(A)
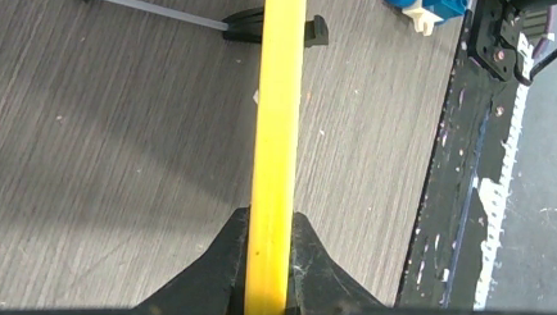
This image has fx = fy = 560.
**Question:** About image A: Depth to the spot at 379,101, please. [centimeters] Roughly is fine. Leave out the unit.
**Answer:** 45

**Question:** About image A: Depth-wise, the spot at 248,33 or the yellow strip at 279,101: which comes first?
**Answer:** yellow strip at 279,101

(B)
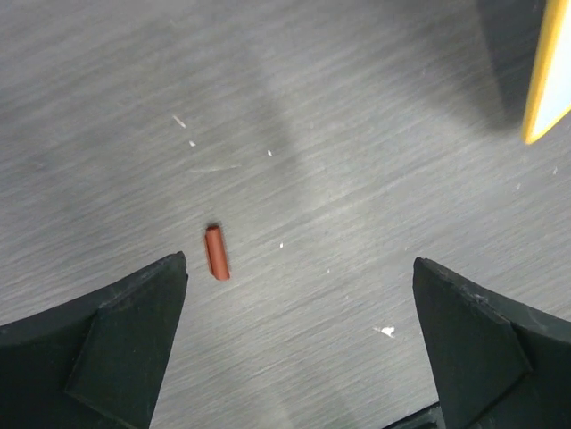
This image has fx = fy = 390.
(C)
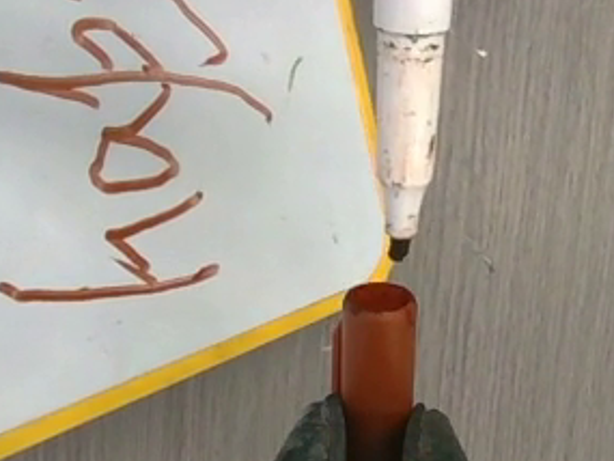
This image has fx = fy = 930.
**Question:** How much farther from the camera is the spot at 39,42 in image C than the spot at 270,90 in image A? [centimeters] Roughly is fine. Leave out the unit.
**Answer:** 16

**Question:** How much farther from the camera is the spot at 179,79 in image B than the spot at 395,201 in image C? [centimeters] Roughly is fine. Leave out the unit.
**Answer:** 14

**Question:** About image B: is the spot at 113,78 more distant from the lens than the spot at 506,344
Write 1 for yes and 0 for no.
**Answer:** 1

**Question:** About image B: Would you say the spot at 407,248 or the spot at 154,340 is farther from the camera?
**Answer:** spot at 407,248

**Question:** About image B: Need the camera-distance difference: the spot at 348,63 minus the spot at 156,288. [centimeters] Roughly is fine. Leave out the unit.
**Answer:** 15

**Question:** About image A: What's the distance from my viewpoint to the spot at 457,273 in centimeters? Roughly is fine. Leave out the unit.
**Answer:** 51

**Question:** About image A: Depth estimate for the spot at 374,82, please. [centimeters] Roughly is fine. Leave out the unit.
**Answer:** 45

